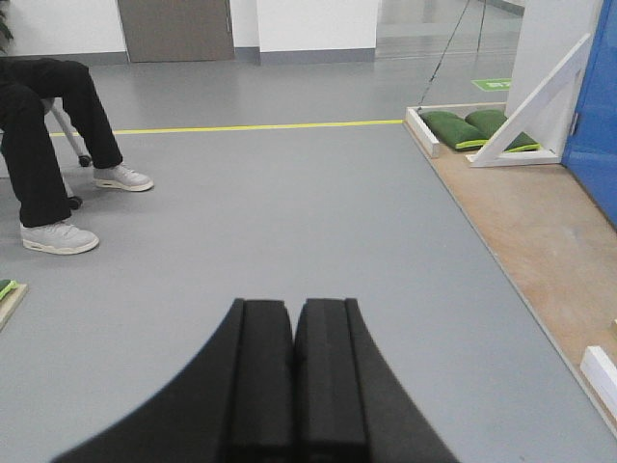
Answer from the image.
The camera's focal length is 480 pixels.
Query: depth from camera for the white wooden frame brace near (492, 156)
Report lengths in metres. Number only.
Result: 2.14
Query: depth from camera for the white shoe near (56, 238)
Report lengths in metres. Number only.
Result: 1.70
Query: Check the length of the white shoe near (56, 238). Report lengths in metres. Number only.
Result: 0.26
Query: Find the true width of the white shoe near (56, 238). Report lengths in metres. Number only.
Result: 0.11
